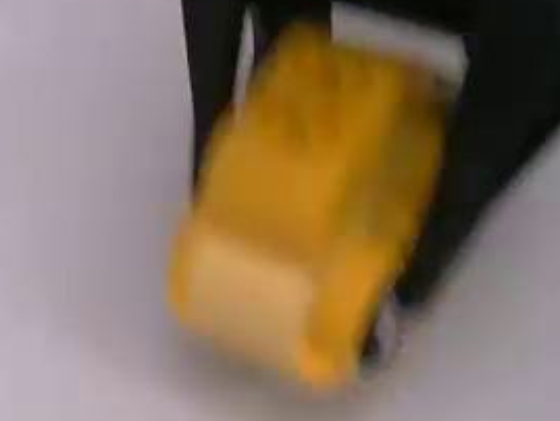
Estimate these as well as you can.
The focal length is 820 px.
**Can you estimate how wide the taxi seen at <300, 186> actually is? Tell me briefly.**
In reality, the taxi seen at <300, 186> is 54mm wide.

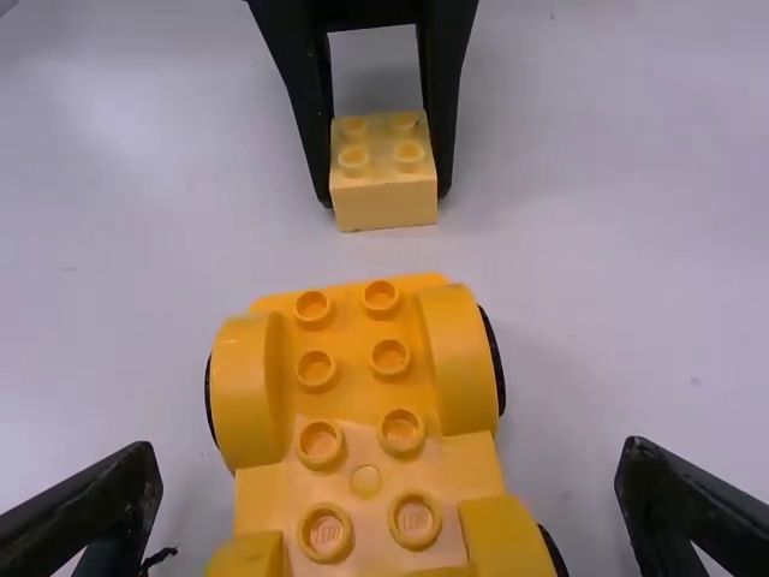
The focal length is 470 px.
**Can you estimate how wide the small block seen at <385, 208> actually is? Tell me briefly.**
In reality, the small block seen at <385, 208> is 32mm wide.

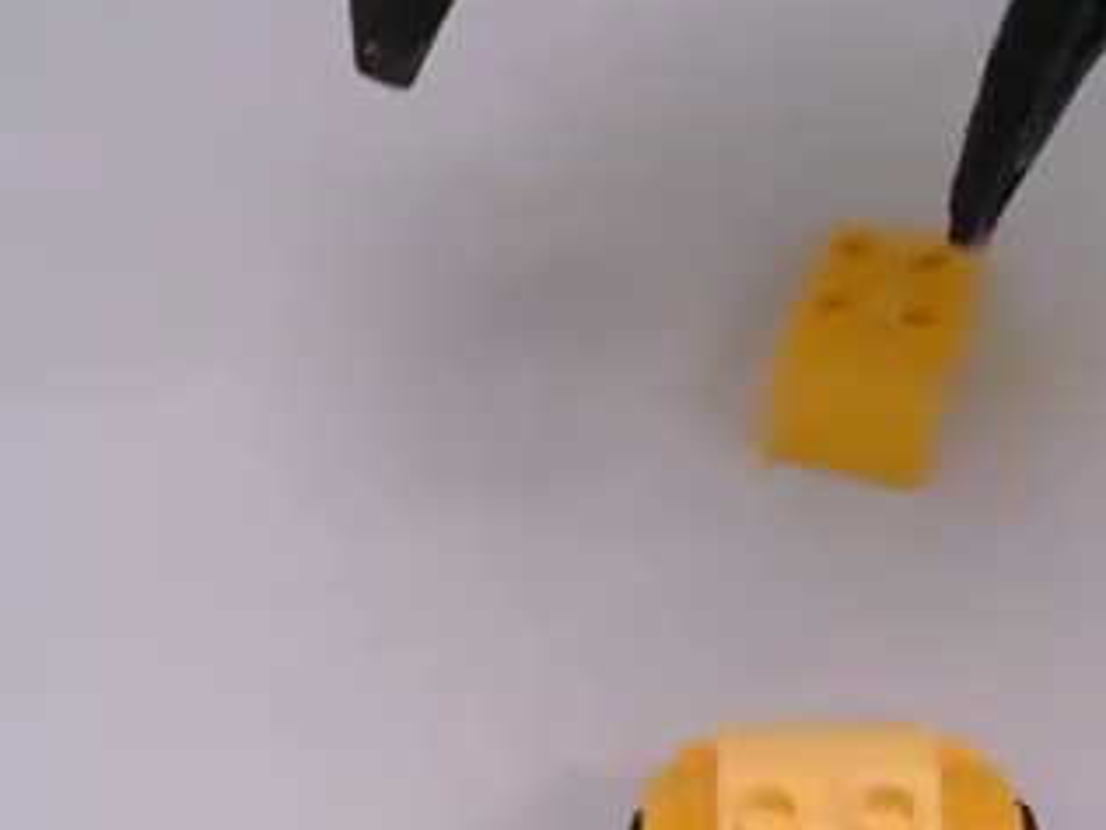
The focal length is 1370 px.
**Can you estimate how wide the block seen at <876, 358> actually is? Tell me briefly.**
In reality, the block seen at <876, 358> is 33mm wide.

